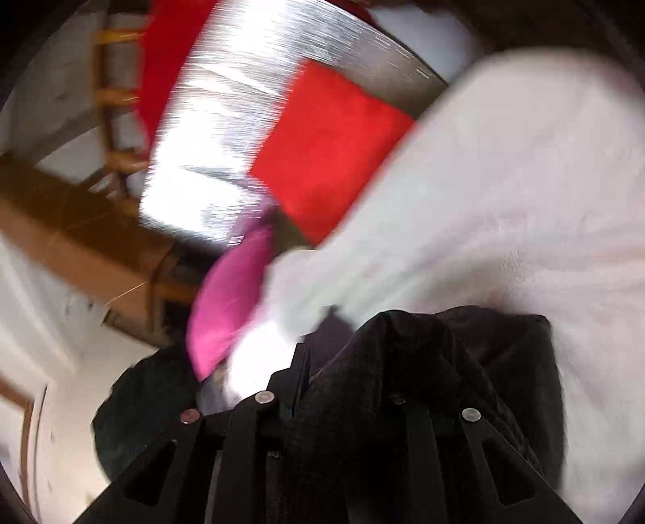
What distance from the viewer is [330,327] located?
337 mm

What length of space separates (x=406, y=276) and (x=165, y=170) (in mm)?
857

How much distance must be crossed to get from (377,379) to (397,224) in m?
0.28

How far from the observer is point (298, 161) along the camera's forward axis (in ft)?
1.91

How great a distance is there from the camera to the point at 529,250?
142mm

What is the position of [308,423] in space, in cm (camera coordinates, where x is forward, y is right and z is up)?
(6.9, -0.6, -4.4)

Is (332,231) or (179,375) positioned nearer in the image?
(332,231)

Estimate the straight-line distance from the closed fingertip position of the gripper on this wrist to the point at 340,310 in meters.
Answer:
0.22

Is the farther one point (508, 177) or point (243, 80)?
point (243, 80)

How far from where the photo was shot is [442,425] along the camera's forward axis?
0.06 meters

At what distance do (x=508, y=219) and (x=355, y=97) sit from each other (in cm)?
48.1

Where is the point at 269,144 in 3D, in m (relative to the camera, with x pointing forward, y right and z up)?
(0.626, -0.166, 0.401)

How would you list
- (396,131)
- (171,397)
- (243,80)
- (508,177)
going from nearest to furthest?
1. (508,177)
2. (396,131)
3. (243,80)
4. (171,397)

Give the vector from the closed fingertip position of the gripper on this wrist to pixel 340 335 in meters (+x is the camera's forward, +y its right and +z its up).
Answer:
(0.186, 0.017, -0.033)

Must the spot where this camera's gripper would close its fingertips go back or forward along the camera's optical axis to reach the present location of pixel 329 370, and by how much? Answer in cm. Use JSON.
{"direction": "back", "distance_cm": 3.8}

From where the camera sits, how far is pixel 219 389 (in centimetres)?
69.9

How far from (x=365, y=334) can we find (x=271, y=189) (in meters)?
0.66

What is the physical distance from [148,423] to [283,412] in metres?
0.83

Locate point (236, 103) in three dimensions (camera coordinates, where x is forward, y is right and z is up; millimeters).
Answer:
(552, -263, 525)

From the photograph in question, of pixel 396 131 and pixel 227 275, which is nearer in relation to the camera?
pixel 396 131

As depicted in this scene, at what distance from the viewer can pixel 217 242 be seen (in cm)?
92.1

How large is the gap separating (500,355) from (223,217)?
92.3 centimetres

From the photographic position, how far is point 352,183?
508mm

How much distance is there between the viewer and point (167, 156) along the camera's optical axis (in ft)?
2.07

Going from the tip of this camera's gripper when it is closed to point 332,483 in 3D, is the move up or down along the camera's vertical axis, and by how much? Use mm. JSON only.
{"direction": "down", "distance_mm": 20}

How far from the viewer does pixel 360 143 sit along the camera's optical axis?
47.3 centimetres

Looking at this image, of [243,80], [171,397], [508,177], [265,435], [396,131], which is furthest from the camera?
[171,397]
